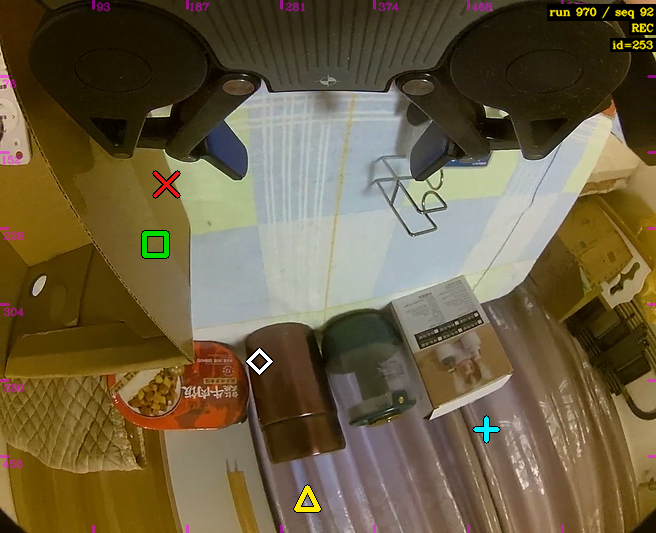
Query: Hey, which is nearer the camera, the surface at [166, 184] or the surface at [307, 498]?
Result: The surface at [166, 184]
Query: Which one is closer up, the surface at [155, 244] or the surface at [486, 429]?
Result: The surface at [155, 244]
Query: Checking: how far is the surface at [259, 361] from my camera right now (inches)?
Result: Roughly 15.7 in
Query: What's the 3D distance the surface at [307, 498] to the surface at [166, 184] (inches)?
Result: Roughly 50.6 in
